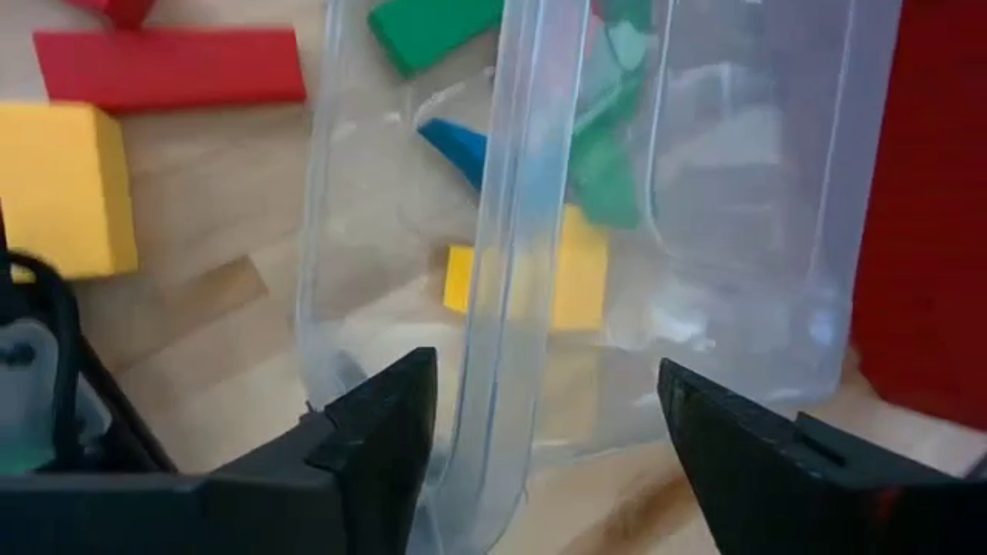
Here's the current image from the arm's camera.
[request] in the photo, does the red block at (156, 70) have to go down or up to get to the yellow block at (64, 161)?
[reply] down
[request] Looking at this photo, which direction (right or left) should the gripper shift to avoid the green block at (423, 28)?
[reply] right
[request] Which side should the blue block at (457, 141) be moved toward, right or left in this photo, to come in line with the gripper?
[reply] right
[request] in this photo, which way does the yellow block at (64, 161) have to slide to end up at the blue block at (457, 141): right or left?
[reply] right
[request] To get to the red block at (156, 70) in this view, which way must the green block at (423, 28) slide, left or right?
[reply] left
[request] In the direction the gripper is pointing, would moving 53mm take the fingertips beyond the yellow block at (64, 161)?
[reply] no
